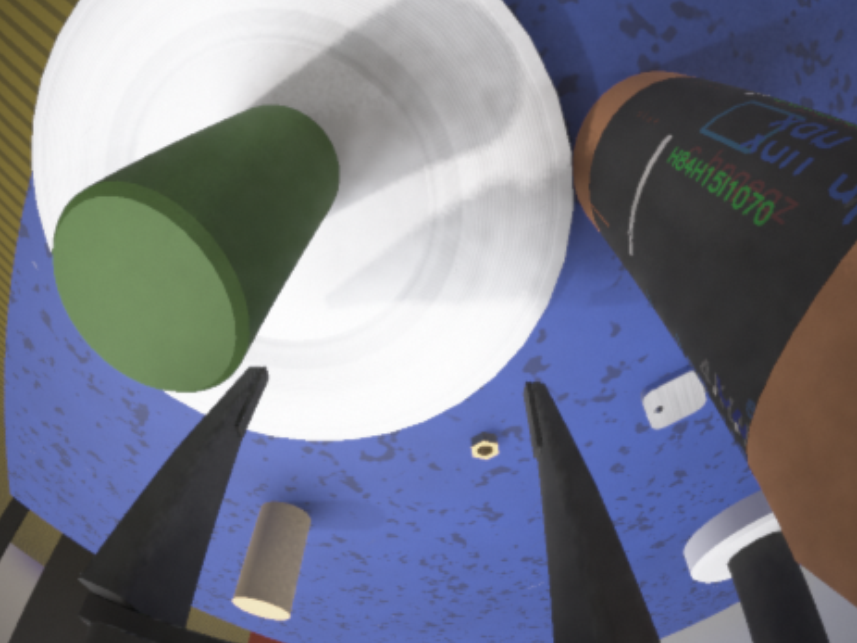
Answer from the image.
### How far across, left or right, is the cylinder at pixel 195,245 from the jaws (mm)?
18 mm to the left.

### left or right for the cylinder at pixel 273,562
Left.

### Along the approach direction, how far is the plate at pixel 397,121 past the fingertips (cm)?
2.4 cm.

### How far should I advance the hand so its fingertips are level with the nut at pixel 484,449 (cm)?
2.6 cm.

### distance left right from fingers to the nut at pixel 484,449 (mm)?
29 mm to the right.

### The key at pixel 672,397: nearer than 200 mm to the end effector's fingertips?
Yes.

